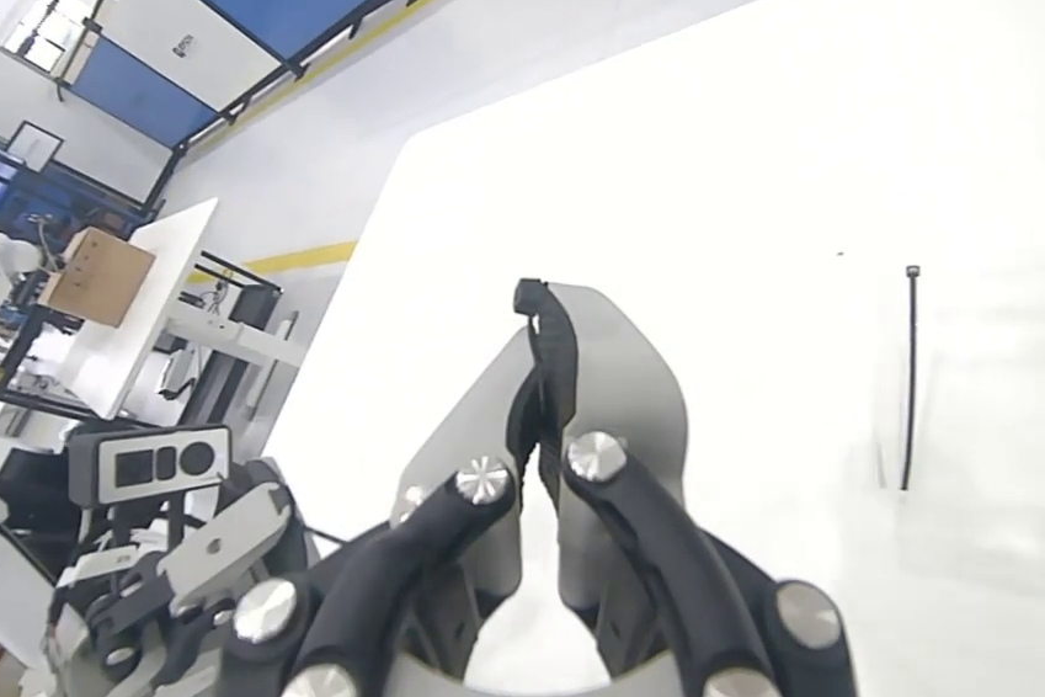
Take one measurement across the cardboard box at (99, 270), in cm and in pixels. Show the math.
Actual size ≈ 23.8 cm
Edge pixels: (77, 316), (117, 237)
Size in the image = sqrt((117 - 77)^2 + (316 - 237)^2) = 89 px
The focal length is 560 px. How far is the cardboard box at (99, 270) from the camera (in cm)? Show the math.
Depth = focal length * actual size / size in the image = 560 * 23.8 / 89 = 149.8 cm
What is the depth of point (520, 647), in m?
0.32
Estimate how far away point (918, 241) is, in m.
0.27
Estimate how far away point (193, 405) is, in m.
2.36
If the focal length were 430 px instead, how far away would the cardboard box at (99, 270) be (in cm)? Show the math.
Depth = focal length * actual size / size in the image = 430 * 23.8 / 89 = 115.0 cm
